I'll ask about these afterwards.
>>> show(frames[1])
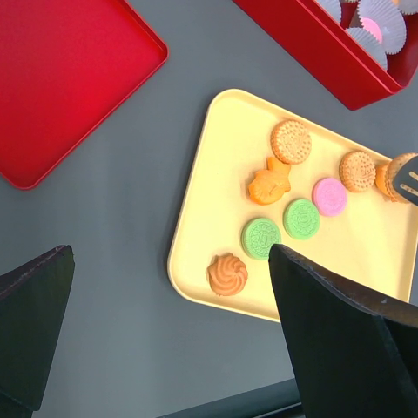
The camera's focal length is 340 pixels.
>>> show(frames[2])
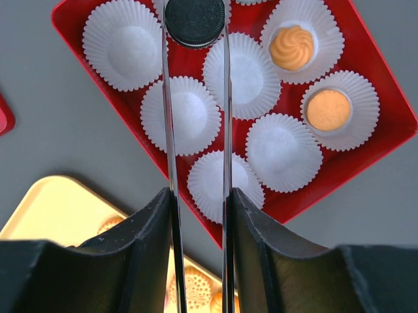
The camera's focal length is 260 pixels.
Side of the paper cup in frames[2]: left.
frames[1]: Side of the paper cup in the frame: right.
